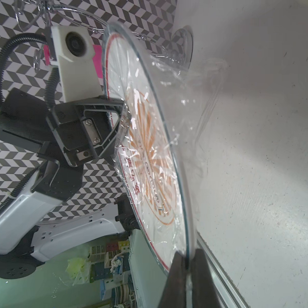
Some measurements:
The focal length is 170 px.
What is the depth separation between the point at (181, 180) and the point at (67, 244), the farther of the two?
about 0.340 meters
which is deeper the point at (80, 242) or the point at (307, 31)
the point at (80, 242)
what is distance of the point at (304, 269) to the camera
about 0.174 meters
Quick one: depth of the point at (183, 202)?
about 0.073 meters
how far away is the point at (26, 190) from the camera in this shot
about 0.327 meters
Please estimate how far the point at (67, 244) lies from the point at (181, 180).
about 0.438 meters
